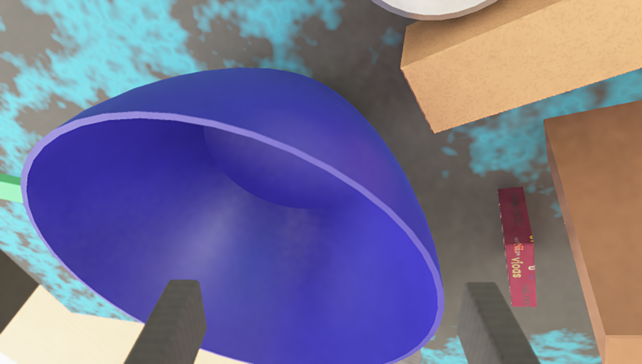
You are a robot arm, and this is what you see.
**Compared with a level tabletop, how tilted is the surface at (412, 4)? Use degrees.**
0°.

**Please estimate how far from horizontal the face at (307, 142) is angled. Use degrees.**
82°.

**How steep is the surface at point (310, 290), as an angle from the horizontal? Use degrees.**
67°.

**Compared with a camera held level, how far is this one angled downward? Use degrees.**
44°.

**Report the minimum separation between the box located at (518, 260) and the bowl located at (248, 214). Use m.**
0.054 m.

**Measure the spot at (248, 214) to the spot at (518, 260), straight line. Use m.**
0.190 m.

